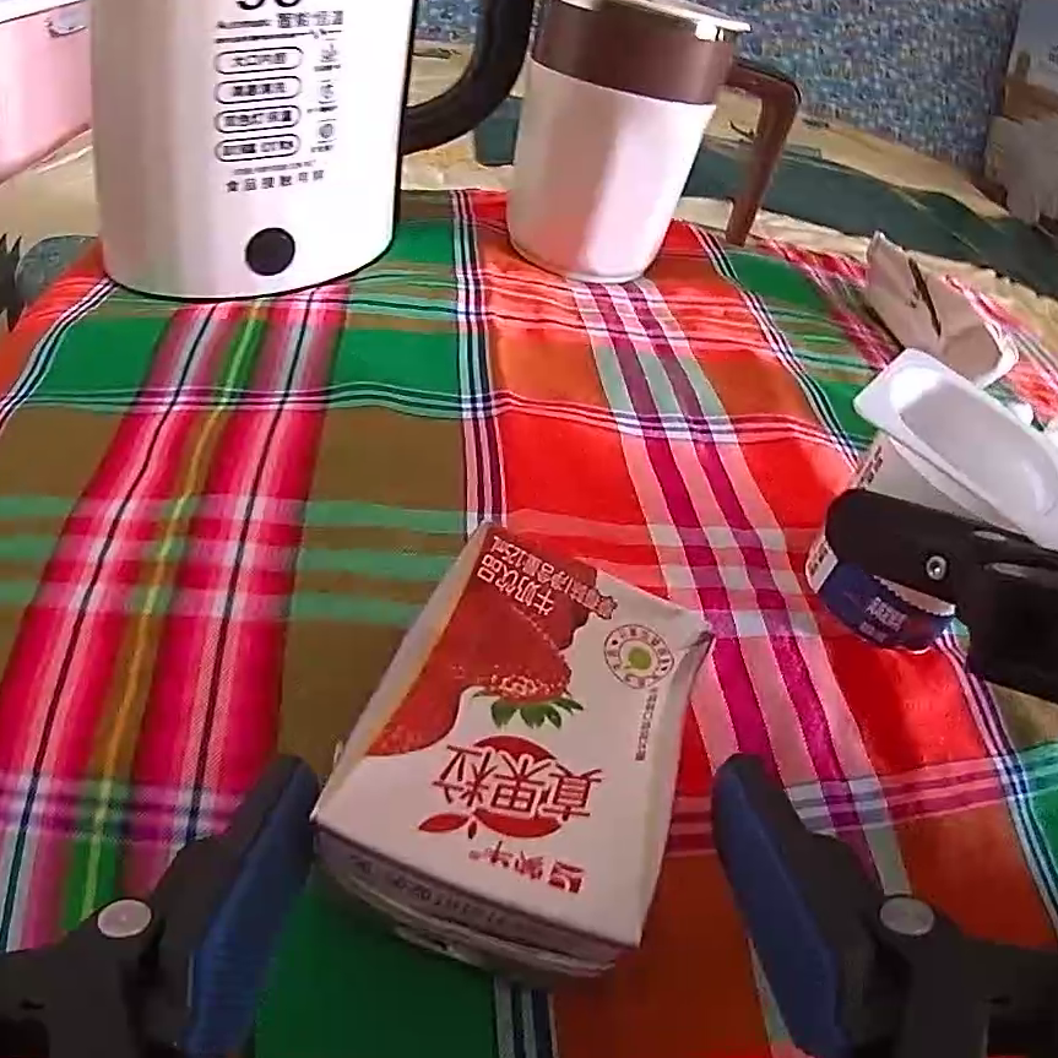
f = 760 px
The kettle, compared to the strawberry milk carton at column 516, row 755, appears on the left side in the image.
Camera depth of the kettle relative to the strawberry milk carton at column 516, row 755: farther.
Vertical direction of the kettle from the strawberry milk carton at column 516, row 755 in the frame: up
